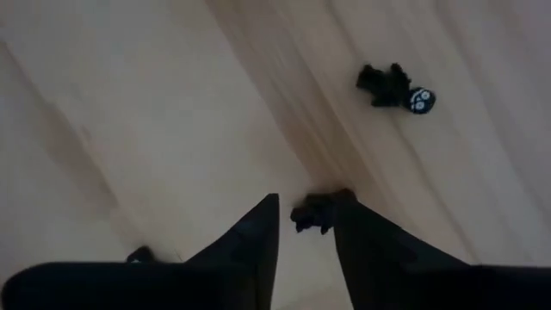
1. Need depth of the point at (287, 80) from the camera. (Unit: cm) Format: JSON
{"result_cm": 14.6}
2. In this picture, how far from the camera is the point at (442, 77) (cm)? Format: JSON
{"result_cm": 13.4}
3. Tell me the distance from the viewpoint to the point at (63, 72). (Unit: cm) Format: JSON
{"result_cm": 16.5}
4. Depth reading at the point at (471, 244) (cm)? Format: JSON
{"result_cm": 14.8}
